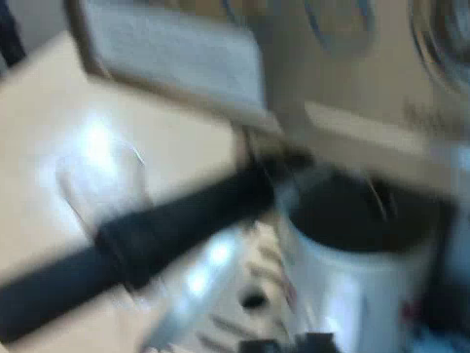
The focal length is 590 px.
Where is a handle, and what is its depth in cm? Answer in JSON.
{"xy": [135, 246], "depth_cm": 21.7}
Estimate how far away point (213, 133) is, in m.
0.588
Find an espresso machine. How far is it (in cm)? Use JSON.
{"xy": [447, 99], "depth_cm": 17.2}
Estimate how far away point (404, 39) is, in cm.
16.6
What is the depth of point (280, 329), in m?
0.364
